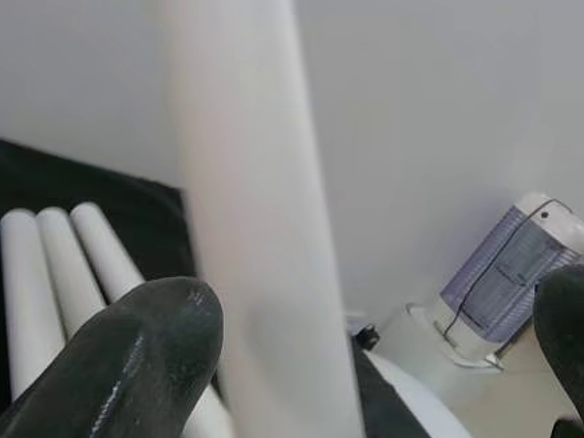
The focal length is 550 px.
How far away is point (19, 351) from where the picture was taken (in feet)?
1.00

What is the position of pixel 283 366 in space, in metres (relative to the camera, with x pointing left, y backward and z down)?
(0.002, -0.116, 0.032)

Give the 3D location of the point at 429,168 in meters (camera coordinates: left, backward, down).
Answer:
(-0.211, -0.838, -0.078)

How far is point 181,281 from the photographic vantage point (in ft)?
0.32

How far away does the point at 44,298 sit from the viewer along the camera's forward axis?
13.81 inches

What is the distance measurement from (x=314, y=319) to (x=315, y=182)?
33 mm

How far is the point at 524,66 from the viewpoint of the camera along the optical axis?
81.4cm

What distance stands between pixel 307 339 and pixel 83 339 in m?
0.06

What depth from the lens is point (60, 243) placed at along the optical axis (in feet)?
1.35

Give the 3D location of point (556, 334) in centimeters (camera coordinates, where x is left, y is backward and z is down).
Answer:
(-4.5, -8.9, 2.0)

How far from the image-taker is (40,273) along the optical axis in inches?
14.64

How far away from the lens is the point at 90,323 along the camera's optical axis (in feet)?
0.26

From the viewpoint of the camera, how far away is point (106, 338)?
0.235 feet

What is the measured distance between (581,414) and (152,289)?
72 mm

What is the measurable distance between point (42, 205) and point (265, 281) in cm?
42.5

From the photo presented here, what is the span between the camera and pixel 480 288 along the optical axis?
103.6cm
